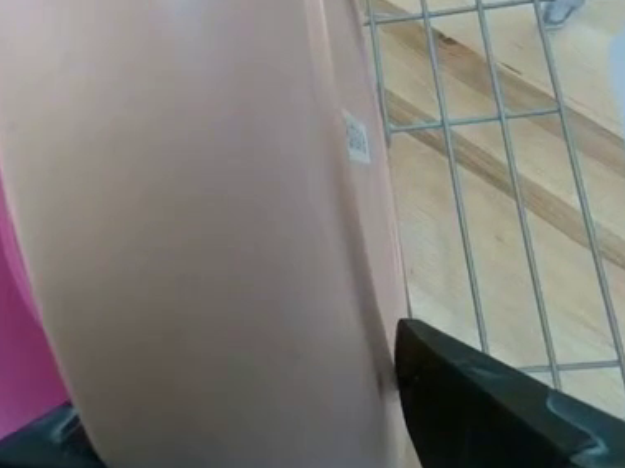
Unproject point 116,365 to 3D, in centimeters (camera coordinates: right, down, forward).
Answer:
(-2.4, 1.6, 6.2)

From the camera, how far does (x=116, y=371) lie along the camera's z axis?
6.3cm

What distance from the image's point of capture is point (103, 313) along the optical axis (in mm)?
61

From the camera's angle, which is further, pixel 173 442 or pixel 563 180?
pixel 563 180

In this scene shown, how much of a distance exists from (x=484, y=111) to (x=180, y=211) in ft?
0.834

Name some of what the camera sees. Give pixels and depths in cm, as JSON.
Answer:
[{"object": "pale peach plate", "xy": [205, 205], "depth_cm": 6.3}]

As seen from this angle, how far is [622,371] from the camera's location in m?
0.252

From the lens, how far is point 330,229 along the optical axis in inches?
2.79

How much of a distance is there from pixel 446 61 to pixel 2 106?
10.60 inches

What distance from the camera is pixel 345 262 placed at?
7.3cm

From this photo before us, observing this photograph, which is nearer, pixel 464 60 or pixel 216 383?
pixel 216 383

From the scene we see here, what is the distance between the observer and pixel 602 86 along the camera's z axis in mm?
288

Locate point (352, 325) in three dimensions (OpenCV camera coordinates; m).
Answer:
(0.005, 0.013, 0.076)

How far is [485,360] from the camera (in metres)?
0.085

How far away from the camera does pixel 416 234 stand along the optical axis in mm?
271
